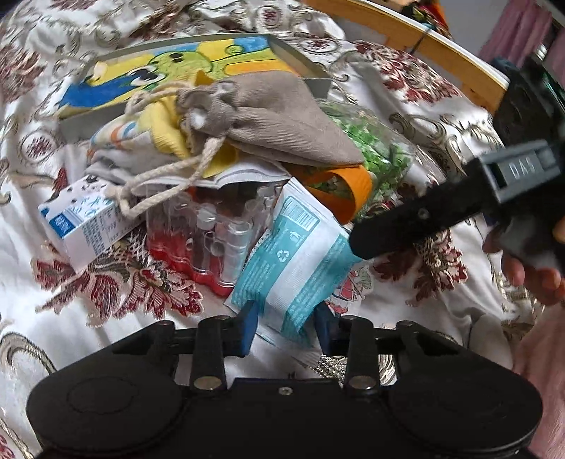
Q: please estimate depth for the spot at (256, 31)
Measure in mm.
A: 478
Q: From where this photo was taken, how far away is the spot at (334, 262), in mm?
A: 149
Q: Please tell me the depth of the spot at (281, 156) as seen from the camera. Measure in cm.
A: 16.9
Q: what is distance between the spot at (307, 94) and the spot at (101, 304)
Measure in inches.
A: 8.6
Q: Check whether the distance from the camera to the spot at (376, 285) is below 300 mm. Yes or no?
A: yes
